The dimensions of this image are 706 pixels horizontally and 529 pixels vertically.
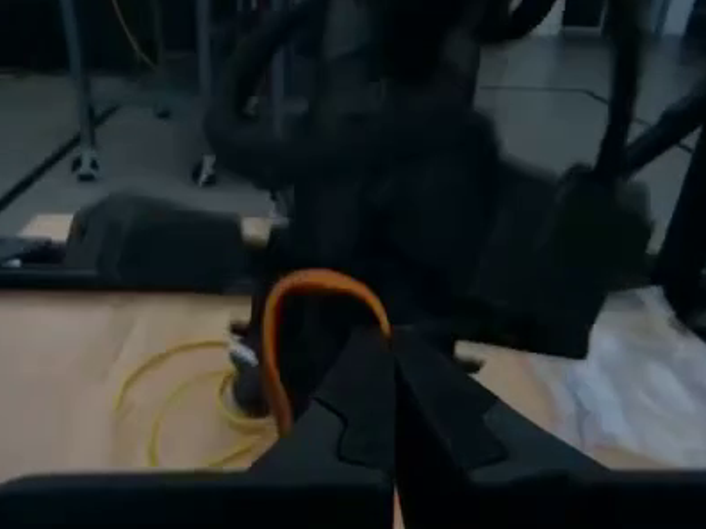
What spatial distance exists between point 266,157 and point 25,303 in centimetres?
48.1

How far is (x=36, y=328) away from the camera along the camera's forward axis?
0.528 meters

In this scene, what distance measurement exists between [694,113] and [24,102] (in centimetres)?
410.3

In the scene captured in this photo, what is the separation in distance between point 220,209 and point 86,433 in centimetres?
210.9

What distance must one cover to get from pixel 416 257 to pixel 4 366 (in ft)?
1.472

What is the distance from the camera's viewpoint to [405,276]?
0.180 m

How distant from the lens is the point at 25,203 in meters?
2.429

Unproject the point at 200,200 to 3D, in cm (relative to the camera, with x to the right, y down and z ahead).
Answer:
(-67.3, -28.4, 252.8)

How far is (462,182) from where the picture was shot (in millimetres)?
172

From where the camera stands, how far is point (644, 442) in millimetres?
438

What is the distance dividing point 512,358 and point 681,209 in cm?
24.9

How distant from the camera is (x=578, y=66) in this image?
5.270 meters

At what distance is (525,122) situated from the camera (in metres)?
3.797

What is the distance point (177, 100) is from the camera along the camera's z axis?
356.3 centimetres

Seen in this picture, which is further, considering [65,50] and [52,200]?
[65,50]

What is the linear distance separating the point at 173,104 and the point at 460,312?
12.038ft

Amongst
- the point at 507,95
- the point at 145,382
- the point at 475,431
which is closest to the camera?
the point at 475,431

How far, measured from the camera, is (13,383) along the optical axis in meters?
0.464

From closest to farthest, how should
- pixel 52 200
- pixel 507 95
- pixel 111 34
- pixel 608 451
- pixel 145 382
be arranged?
pixel 608 451, pixel 145 382, pixel 52 200, pixel 111 34, pixel 507 95

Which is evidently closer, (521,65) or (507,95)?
(507,95)

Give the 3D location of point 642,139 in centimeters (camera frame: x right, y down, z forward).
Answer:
(27.7, -11.9, 55.2)

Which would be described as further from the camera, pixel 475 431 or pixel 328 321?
pixel 328 321

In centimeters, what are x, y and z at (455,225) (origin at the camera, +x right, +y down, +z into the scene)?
(3.0, -1.2, 17.2)
